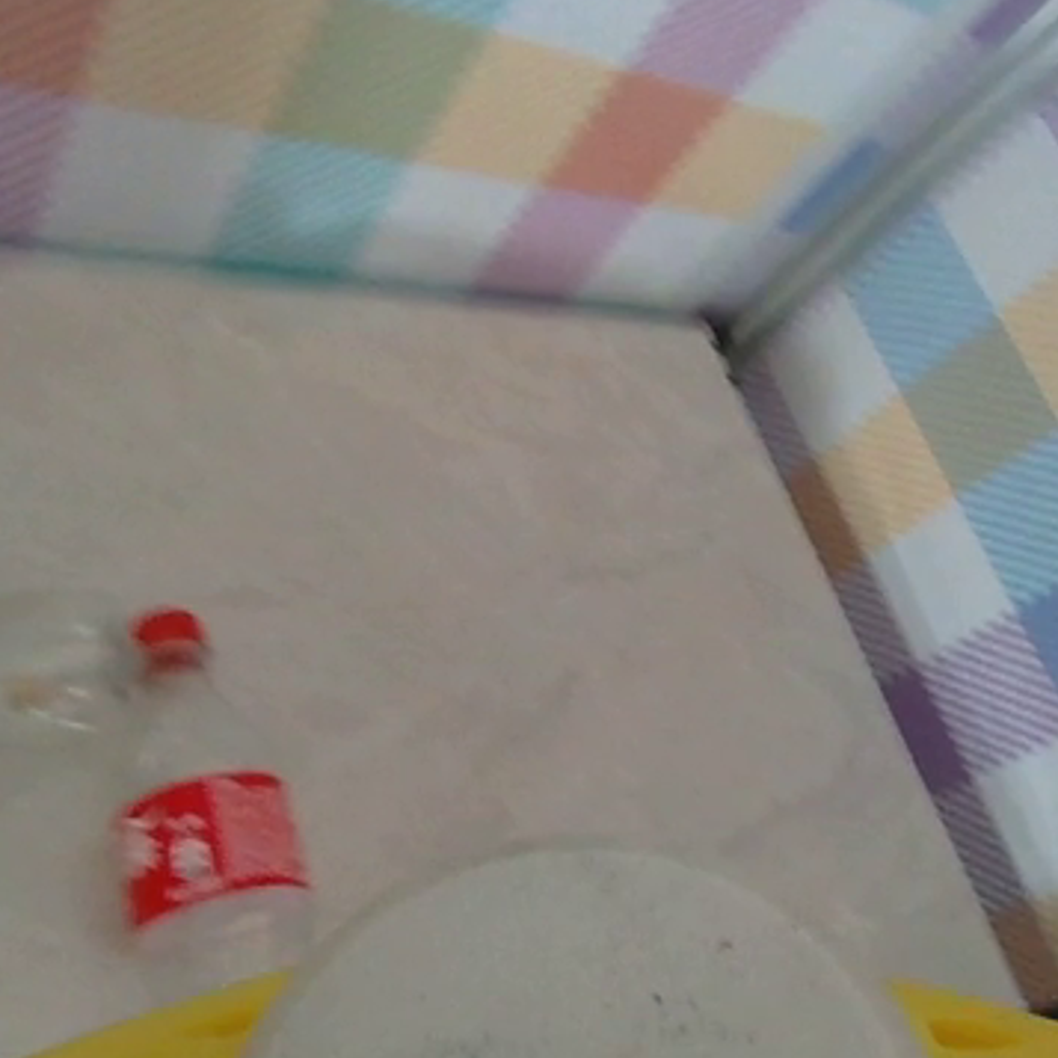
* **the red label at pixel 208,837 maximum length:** 2.3 inches.
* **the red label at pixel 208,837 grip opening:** 1.7 inches.
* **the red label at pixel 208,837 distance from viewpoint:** 16.2 inches.
